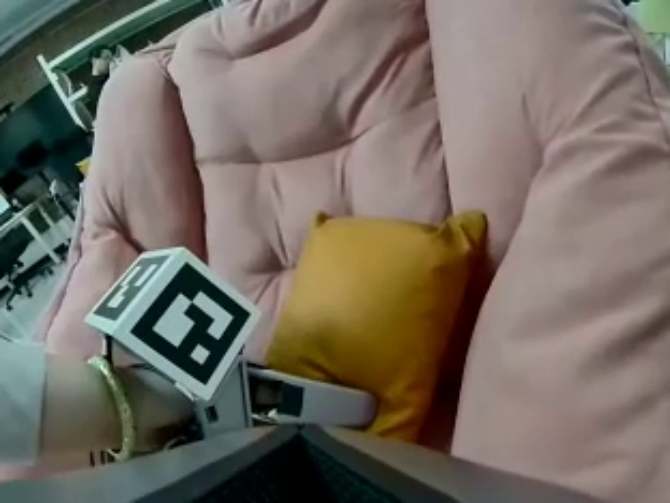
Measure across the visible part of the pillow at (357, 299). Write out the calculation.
Actual size ≈ 14.0 cm
Endpoints: (293, 278), (452, 332)
Apparent size = √((452 - 293)² + (332 - 278)²) = 168 px
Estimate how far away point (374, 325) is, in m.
0.235
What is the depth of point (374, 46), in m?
0.294
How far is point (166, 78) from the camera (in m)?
0.427
